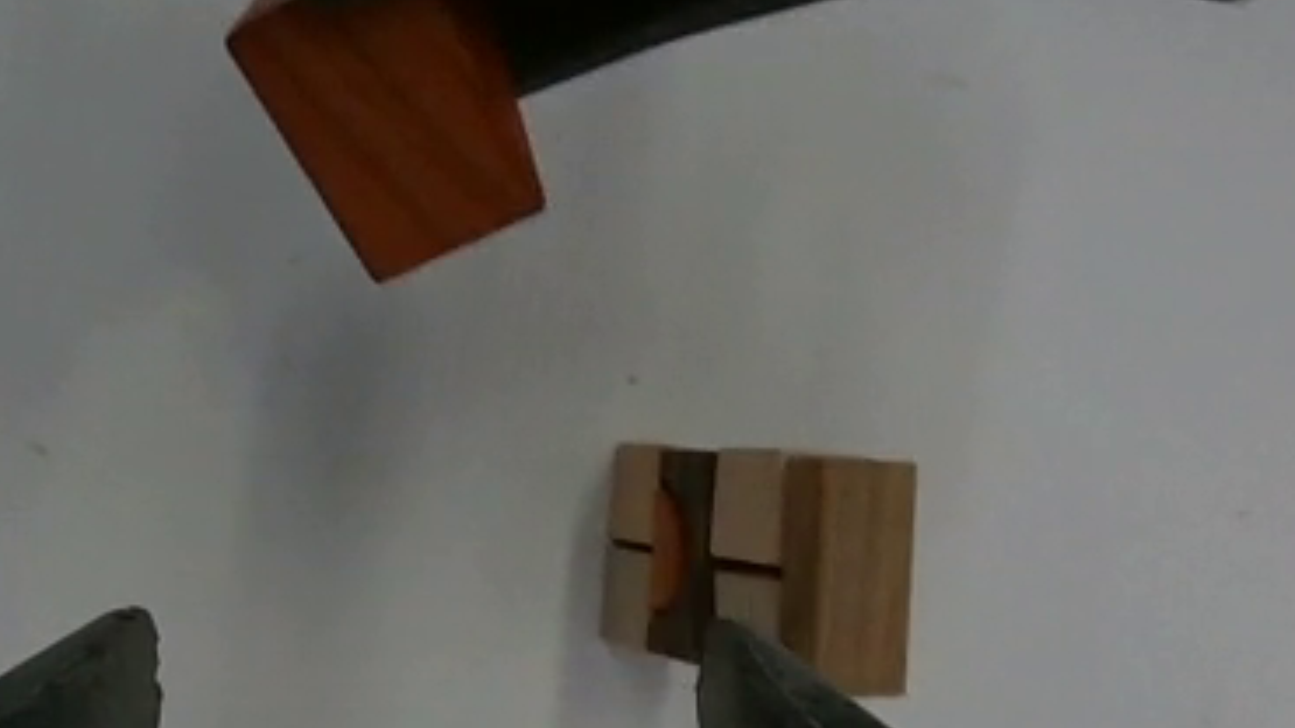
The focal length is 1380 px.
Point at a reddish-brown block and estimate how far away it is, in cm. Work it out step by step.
Position in the image: (393, 106)
Edge pixels: (342, 4), (464, 248)
Span in the image = √((464 − 342)² + (248 − 4)²) = 273 px
Physical span ≈ 3.8 cm
Distance from the camera = focal length × physical span ÷ span in the image = 1380 × 3.8 ÷ 273 = 19.2 cm
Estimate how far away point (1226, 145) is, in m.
0.52
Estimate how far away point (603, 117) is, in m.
0.42
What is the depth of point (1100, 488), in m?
0.50
